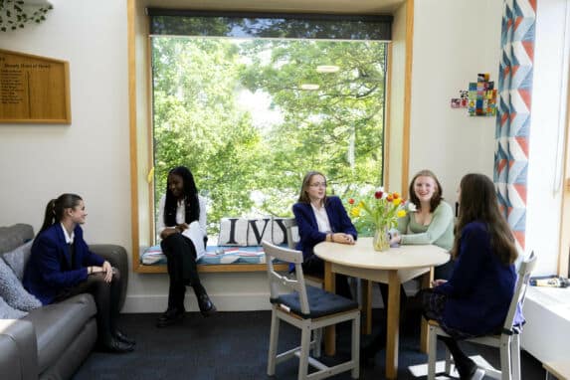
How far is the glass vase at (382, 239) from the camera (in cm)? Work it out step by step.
Endpoints: (381, 228), (381, 251)
True size ≈ 14.6 cm
Size in the image = 251 - 228 = 23 px
Focal length ≈ 490 px
Distance = focal length × true size / size in the image = 490 × 14.6 / 23 = 311.0 cm
